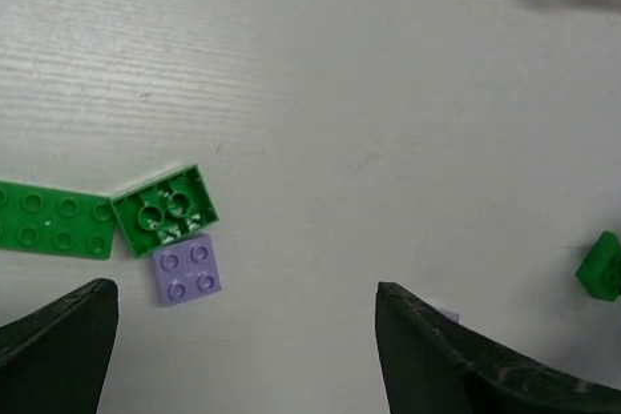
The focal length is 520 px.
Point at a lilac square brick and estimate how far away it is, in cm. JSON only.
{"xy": [186, 272], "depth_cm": 27.2}
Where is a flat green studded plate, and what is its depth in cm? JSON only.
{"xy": [44, 217], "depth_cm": 25.2}
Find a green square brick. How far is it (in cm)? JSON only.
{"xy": [164, 209], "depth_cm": 26.7}
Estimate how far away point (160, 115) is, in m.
0.278
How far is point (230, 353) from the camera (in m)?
0.308
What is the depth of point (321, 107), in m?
0.315
